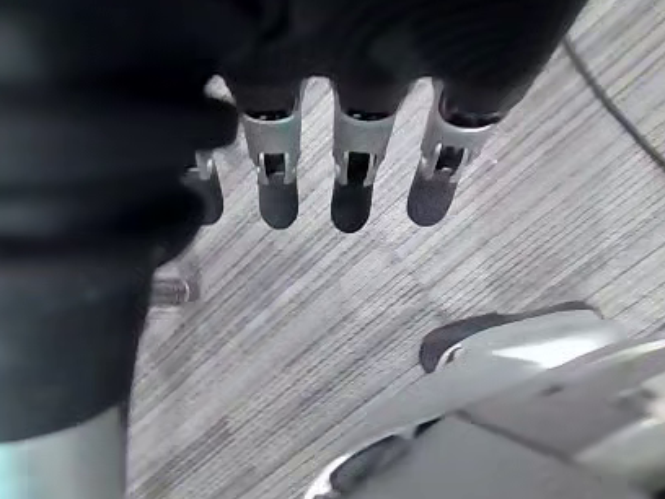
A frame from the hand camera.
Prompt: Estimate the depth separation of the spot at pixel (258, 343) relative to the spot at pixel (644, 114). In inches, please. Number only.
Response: 3.5

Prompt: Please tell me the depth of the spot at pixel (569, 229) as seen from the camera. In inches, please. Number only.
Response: 22.1

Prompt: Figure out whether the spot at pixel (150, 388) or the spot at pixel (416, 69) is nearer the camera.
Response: spot at pixel (416, 69)

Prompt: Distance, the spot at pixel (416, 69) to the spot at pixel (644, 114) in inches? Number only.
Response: 21.9

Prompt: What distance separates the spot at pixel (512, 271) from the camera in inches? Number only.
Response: 22.6

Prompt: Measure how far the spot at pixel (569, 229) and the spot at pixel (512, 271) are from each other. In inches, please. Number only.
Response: 2.7

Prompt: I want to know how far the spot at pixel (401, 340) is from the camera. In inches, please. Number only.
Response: 23.6

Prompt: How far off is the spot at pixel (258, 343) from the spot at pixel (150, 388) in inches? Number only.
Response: 7.1

